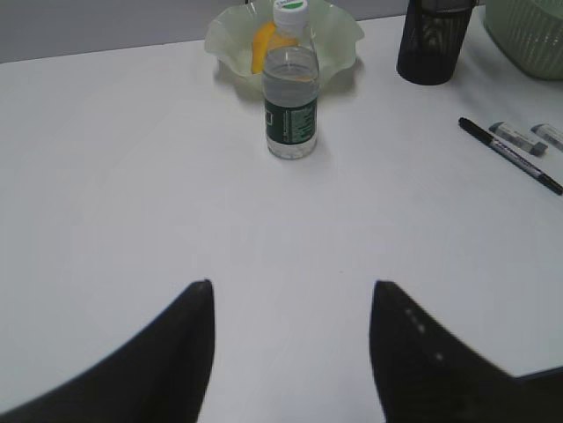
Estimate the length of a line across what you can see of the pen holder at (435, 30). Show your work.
Physical span ≈ 7.4 cm
Edges: (403, 32), (461, 45)
Apparent span = sqrt((461 - 403)^2 + (45 - 32)^2) = 59 px
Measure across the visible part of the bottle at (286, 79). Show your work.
Physical span ≈ 5.6 cm
Edges: (262, 79), (318, 79)
Apparent span = 318 - 262 = 56 px
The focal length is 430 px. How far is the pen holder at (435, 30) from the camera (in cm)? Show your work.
Depth = focal length * physical span / apparent span = 430 * 7.4 / 59 = 53.9 cm
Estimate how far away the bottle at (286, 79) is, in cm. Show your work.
Depth = focal length * physical span / apparent span = 430 * 5.6 / 56 = 43.0 cm
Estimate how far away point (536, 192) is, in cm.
46.3
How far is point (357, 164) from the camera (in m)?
0.494
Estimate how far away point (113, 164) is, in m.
0.501
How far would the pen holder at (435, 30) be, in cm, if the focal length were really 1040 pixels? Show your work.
Depth = focal length * physical span / apparent span = 1040 * 7.4 / 59 = 130.4 cm
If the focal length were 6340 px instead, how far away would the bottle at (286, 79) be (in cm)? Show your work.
Depth = focal length * physical span / apparent span = 6340 * 5.6 / 56 = 634.0 cm
